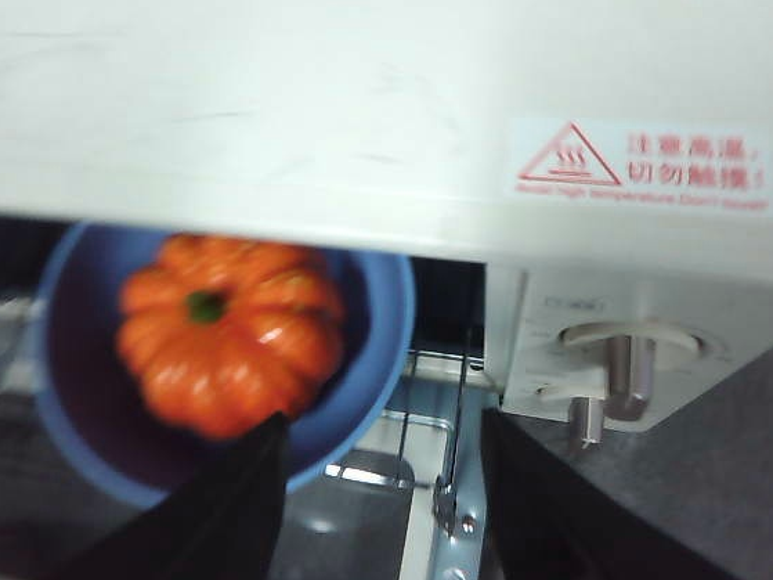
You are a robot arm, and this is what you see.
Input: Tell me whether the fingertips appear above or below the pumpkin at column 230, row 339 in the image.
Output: Below
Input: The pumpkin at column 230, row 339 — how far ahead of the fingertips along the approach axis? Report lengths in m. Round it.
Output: 0.08 m
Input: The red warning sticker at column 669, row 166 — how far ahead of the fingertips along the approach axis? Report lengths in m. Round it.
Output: 0.03 m
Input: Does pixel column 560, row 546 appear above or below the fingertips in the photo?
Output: Below
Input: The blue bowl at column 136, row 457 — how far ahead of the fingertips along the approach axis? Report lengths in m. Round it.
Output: 0.07 m
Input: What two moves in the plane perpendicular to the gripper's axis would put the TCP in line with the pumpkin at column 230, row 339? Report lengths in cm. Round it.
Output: Left: 5 cm, down: 2 cm
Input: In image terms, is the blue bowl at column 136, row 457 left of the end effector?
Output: Yep
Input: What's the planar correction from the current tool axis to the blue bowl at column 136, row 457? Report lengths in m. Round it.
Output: Left: 0.08 m, down: 0.06 m
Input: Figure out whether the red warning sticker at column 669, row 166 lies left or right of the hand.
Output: Right
